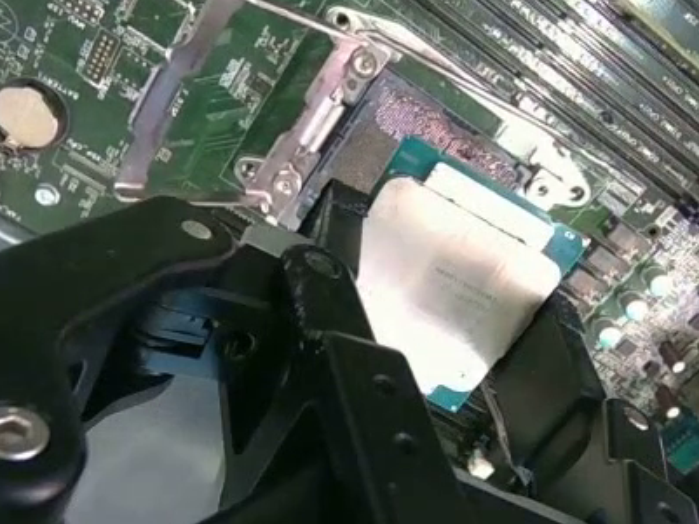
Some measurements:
The cpu at (452, 289) and pixel (678, 223): distance?
Answer: About 12.9 centimetres.
Depth to the cpu at (452, 289), please.
Answer: About 14.8 centimetres.
If you measured straight from pixel (49, 199) to pixel (143, 312) with a ruler, what would you get?
Answer: About 16.0 centimetres.
Can you tell me which is farther away, pixel (143, 312) or pixel (506, 23)?
Answer: Pixel (506, 23).
What's the distance between pixel (436, 491) and pixel (197, 114)?
Answer: About 18.0 centimetres.
Estimate the distance between the camera and pixel (197, 114).
Answer: About 22.9 centimetres.
I'd like to know the distance between pixel (506, 23) and pixel (373, 49).
Answer: About 4.0 centimetres.
